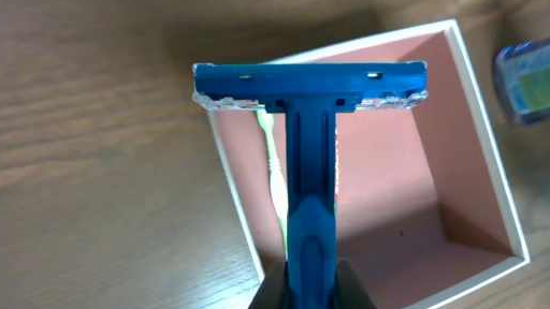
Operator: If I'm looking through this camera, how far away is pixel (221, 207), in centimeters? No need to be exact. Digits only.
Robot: 31
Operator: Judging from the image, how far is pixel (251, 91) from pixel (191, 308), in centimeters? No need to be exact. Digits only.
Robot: 27
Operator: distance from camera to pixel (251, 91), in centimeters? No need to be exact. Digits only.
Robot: 8
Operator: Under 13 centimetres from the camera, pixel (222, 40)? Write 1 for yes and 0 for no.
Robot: 0
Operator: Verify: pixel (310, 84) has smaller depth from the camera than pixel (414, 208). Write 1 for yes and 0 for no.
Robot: 1
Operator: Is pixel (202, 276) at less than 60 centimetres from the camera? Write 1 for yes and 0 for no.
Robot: 1
